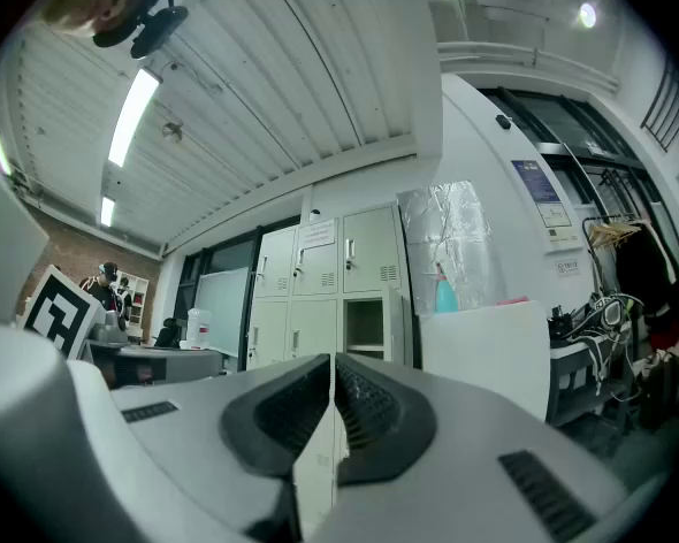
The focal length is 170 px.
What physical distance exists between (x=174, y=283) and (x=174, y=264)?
1.450 feet

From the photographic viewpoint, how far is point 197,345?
5.031ft

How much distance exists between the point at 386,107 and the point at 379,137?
0.318m

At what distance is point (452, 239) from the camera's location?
2.438 ft

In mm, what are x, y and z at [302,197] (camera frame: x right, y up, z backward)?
(-418, 837, -1832)

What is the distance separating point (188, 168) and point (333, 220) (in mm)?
2118

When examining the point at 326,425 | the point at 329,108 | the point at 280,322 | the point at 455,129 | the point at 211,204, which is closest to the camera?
the point at 326,425

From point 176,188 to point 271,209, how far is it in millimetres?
1507

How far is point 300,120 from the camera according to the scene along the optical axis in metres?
1.243

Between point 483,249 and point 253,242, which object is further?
point 253,242

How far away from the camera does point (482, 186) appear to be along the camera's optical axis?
1.071m

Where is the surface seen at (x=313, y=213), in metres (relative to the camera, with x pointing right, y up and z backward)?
(-0.161, 0.365, -1.047)

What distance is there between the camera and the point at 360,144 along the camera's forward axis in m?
1.523

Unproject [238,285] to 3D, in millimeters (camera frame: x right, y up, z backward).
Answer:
(-1419, -213, -2236)

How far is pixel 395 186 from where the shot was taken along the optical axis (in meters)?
1.389

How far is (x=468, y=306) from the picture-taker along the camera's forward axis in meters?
0.638

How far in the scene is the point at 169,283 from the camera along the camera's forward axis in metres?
2.796

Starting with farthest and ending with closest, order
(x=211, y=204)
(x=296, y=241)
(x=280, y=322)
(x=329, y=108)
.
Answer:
(x=211, y=204)
(x=329, y=108)
(x=296, y=241)
(x=280, y=322)

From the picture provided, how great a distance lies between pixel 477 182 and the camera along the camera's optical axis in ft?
3.604

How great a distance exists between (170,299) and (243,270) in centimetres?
233.1

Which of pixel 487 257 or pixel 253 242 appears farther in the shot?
pixel 253 242

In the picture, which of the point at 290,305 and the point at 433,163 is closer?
the point at 290,305

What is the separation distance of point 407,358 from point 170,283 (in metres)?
4.463
